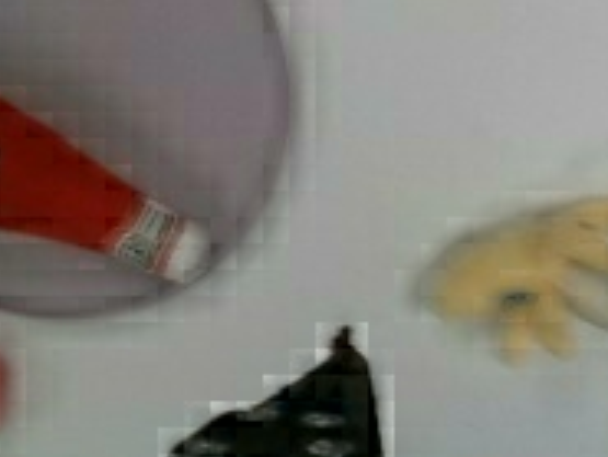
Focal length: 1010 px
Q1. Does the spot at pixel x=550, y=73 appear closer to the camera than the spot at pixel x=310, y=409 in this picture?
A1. No

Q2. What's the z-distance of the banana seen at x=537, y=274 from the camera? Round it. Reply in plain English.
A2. Close to 0.57 meters.

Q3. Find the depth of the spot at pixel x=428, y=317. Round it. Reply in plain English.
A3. I'd estimate 0.57 meters.

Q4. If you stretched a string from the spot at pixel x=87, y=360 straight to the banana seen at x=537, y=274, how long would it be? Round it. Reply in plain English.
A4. roughly 0.26 meters

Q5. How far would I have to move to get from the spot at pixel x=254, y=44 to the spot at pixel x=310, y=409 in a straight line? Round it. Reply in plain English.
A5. My estimate is 0.46 meters.

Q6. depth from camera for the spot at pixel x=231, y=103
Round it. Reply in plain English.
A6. 0.57 meters, roughly.

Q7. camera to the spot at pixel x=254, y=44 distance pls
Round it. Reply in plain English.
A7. The spot at pixel x=254, y=44 sits about 0.57 meters away.

